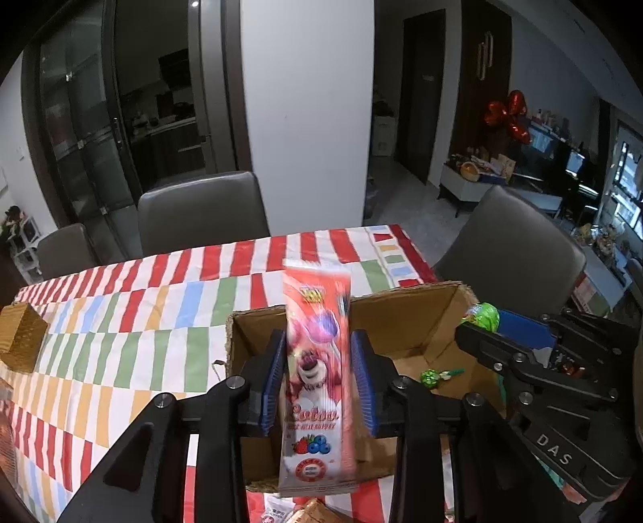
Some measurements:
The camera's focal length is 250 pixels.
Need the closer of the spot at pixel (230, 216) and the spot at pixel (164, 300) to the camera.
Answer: The spot at pixel (164, 300).
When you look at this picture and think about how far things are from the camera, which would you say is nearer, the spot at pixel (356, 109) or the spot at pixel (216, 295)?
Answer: The spot at pixel (216, 295).
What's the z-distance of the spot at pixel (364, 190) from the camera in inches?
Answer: Roughly 51.9 inches.
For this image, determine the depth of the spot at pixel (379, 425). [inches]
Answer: Roughly 2.5 inches.
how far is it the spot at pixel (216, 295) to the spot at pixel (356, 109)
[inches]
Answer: Roughly 41.9 inches.
